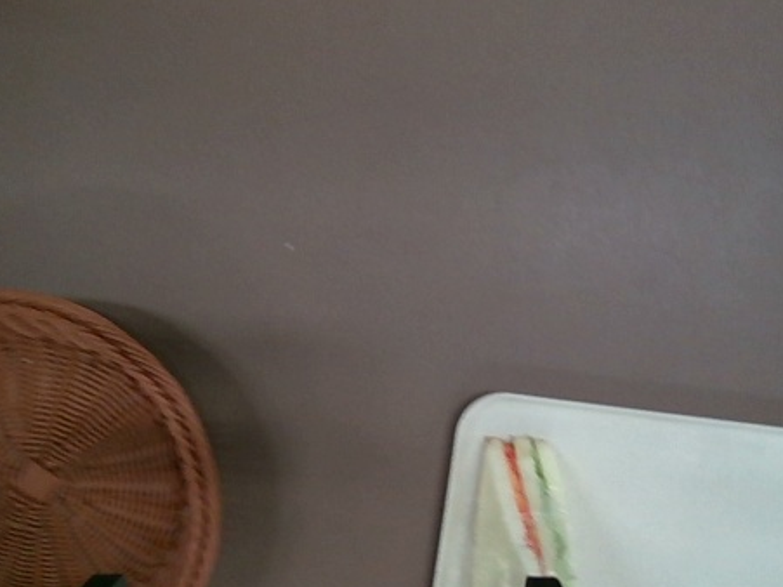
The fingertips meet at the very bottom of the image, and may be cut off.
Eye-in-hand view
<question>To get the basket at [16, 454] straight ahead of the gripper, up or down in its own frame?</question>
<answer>down</answer>
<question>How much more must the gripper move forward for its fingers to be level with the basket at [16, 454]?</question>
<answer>~334 millimetres</answer>
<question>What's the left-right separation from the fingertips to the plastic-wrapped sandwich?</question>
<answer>right by 121 millimetres</answer>
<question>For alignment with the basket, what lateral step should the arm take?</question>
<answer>left by 260 millimetres</answer>
